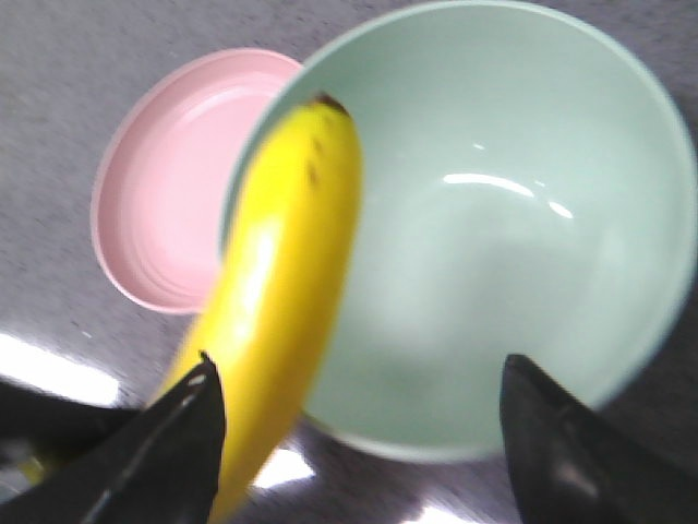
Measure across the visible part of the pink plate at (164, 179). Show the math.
Physical size ~ 19.5 cm
Opposite edges: (128, 296), (227, 50)
Apparent size = sqrt((227 - 128)**2 + (296 - 50)**2) = 265 px
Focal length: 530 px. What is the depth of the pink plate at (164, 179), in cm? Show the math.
Distance from the camera = focal length * physical size / apparent size = 530 * 19.5 / 265 = 39.0 cm
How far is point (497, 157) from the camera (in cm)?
29.6
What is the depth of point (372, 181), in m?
0.31
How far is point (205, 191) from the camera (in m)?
0.40
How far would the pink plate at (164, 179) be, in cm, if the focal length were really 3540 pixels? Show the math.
Distance from the camera = focal length * physical size / apparent size = 3540 * 19.5 / 265 = 260.5 cm
